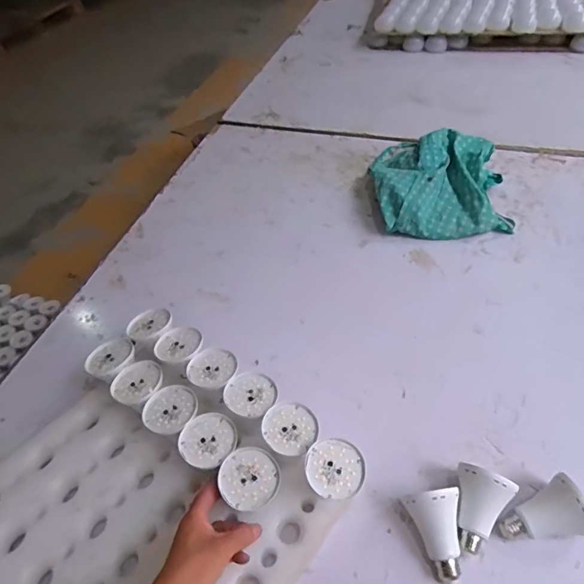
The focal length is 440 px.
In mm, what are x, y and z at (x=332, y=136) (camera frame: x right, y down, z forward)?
(100, -382, 1084)

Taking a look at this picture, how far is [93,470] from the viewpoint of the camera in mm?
559

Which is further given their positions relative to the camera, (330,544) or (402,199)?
(402,199)

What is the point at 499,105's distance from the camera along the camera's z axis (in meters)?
1.19

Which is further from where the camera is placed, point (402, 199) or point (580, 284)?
point (402, 199)

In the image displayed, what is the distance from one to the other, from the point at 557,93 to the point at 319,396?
1095 millimetres

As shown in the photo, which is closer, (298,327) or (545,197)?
(298,327)

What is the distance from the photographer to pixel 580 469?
1.751 feet

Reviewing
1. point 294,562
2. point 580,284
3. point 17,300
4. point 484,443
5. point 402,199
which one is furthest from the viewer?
point 17,300

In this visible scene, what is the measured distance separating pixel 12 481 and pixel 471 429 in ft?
1.93

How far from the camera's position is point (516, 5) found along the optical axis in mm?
1289

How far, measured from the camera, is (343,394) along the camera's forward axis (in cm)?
63.3

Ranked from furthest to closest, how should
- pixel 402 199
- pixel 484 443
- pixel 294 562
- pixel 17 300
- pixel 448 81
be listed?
pixel 17 300, pixel 448 81, pixel 402 199, pixel 484 443, pixel 294 562

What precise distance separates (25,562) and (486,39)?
1565mm

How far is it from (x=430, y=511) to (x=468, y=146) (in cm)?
69.6

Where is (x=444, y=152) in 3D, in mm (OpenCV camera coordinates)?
(306, -279, 884)

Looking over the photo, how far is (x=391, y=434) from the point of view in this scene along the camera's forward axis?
59.2 cm

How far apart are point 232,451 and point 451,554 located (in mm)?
259

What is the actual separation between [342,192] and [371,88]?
0.49 m

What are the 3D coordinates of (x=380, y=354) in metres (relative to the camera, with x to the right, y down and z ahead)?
(0.134, 0.095, 0.670)

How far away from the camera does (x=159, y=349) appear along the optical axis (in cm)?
59.9

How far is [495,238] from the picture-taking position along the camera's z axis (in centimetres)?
79.9

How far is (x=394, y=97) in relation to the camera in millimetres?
1234
